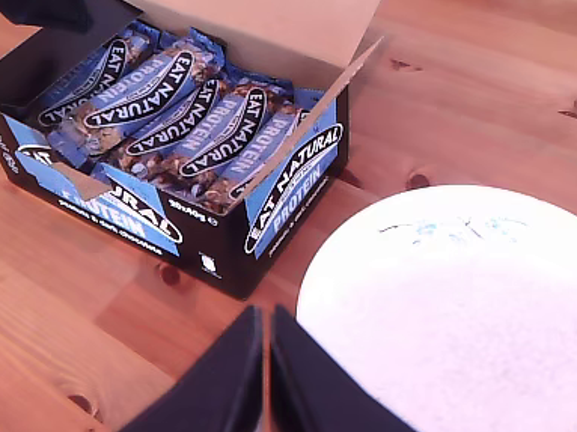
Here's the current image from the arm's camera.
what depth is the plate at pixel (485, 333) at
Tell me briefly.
40.3 centimetres from the camera.
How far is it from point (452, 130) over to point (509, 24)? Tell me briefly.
Around 14.0 centimetres.
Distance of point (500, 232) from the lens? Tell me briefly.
43.5 centimetres, roughly.
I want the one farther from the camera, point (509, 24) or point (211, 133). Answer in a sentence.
It's point (509, 24).
